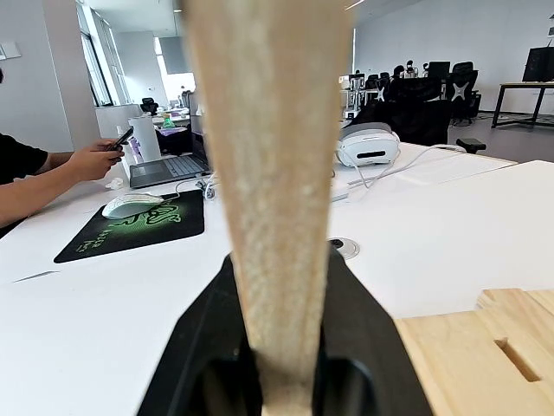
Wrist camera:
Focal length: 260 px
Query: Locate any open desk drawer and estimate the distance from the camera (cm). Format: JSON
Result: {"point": null, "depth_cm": null}
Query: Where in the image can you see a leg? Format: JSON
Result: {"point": [267, 172]}
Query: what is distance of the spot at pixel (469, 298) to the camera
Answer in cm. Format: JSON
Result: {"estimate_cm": 28}
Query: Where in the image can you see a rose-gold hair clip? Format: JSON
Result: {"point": null}
